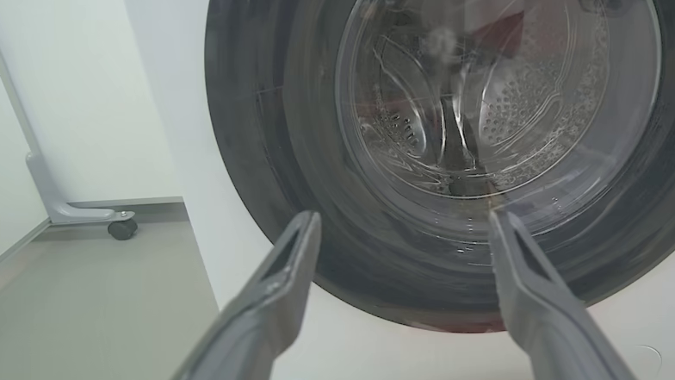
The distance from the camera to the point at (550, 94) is 39.7 cm.
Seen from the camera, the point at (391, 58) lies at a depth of 37.7 cm.
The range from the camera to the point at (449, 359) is 48.3 cm.
